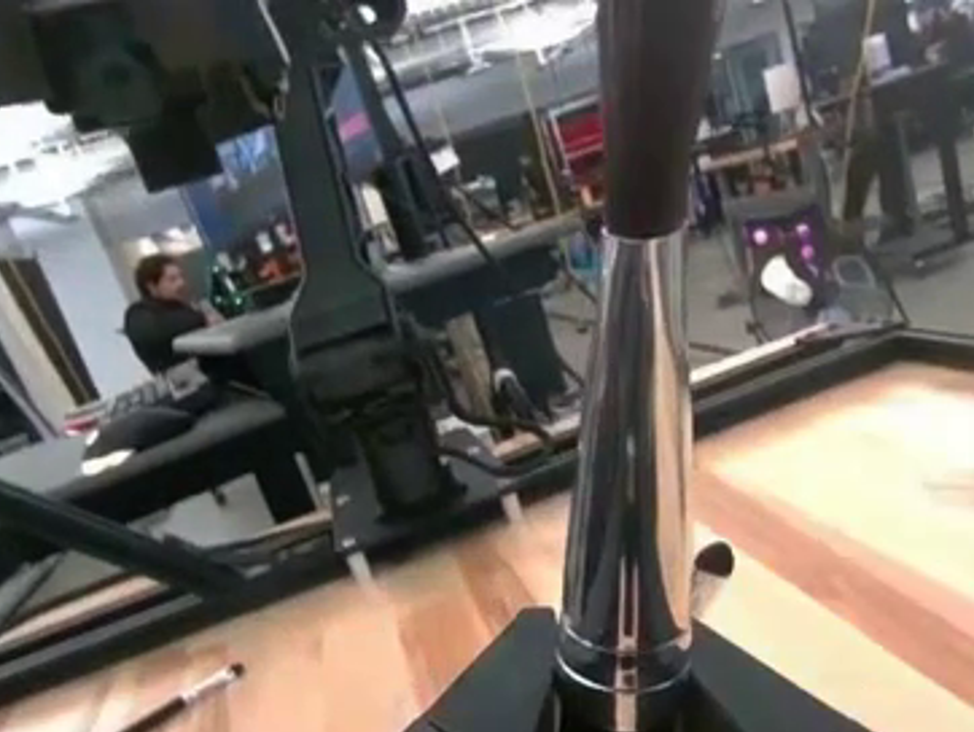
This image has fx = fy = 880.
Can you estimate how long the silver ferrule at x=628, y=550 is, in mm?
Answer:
Around 46mm long.
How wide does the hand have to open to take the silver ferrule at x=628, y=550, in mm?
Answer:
10mm wide.
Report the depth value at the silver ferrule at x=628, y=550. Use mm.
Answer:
It's about 81mm away.
